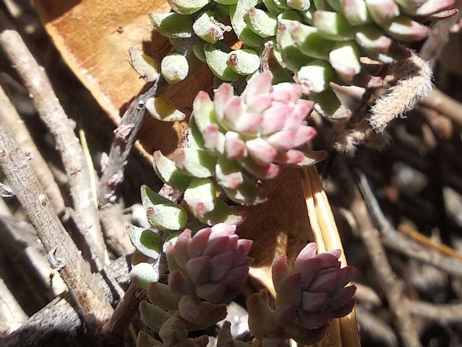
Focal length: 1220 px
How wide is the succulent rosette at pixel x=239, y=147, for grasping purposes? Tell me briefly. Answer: 1.3 cm
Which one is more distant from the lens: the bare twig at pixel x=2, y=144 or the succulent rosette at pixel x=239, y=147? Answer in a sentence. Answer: The bare twig is the more distant one.
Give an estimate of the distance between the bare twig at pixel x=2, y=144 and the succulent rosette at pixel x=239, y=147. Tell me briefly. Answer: ~4.3 cm
